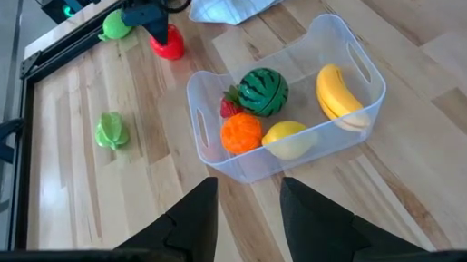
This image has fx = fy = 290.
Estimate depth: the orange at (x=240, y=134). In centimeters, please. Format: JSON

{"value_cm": 33.7}

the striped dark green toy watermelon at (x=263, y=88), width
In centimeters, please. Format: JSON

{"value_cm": 5.8}

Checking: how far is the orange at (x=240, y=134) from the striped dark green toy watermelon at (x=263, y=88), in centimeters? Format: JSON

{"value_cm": 6.0}

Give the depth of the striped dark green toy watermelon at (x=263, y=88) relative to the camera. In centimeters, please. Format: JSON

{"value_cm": 34.2}

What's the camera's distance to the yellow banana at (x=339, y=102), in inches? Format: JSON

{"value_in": 12.5}

